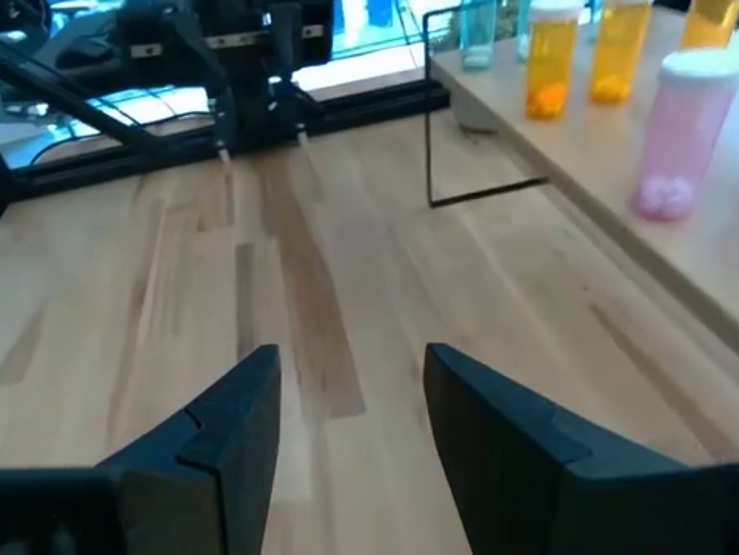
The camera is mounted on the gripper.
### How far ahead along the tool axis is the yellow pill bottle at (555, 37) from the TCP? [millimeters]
196 mm

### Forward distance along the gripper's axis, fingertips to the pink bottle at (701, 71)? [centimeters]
9.2 cm

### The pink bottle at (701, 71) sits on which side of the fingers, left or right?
right

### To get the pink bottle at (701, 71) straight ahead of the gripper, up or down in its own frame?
up

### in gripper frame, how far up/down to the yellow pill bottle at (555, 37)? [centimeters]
up 8.3 cm

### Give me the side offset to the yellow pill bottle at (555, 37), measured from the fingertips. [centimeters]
right 11.8 cm

